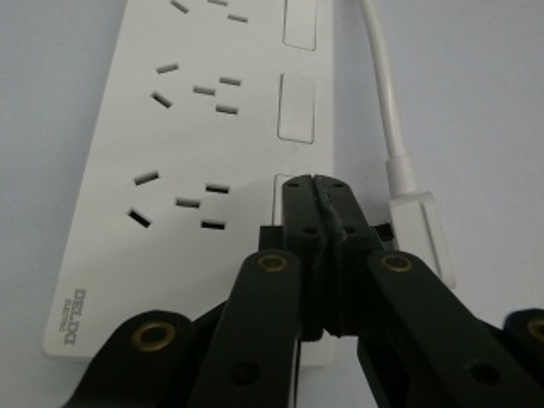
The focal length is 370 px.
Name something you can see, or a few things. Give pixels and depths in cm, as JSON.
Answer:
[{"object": "grey brand lettering", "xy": [72, 315], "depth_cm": 10.7}, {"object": "rectangular rocker switches", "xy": [294, 106], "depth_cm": 14.4}]

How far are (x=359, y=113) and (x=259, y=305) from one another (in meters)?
0.140

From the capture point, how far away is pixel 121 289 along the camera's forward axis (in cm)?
11.2

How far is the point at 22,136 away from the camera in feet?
0.470

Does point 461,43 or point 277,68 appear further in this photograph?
point 461,43

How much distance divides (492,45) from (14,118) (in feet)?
0.826

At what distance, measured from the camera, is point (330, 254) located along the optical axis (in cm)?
8.3

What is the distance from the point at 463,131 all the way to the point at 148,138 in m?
0.158

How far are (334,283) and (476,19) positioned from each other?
222mm

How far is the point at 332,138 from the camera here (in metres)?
0.143

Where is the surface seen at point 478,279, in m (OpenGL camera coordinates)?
(0.095, -0.035, -0.165)

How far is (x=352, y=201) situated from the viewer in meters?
0.092

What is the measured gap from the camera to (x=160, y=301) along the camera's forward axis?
113mm

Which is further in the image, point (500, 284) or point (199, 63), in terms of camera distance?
point (500, 284)

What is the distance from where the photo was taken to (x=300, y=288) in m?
0.069

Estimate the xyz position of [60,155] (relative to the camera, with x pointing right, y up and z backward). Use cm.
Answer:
(-8.1, 1.9, -14.4)

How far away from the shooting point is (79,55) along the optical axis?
15.8 cm

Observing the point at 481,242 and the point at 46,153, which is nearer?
the point at 46,153
